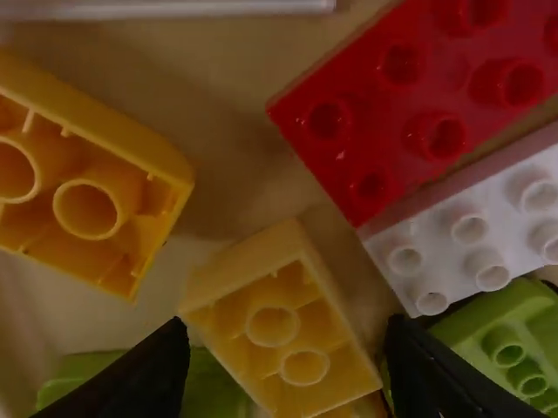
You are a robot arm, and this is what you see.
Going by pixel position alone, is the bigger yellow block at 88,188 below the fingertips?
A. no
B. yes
A
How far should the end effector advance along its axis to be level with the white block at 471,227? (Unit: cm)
0.5 cm
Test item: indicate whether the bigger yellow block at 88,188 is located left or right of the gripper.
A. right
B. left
B
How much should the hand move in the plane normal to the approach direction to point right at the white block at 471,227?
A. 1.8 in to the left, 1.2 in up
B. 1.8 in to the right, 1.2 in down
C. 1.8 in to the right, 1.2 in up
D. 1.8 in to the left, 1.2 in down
C
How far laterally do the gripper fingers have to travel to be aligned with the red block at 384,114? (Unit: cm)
2.0 cm to the right
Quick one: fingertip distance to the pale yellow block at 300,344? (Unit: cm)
0.8 cm
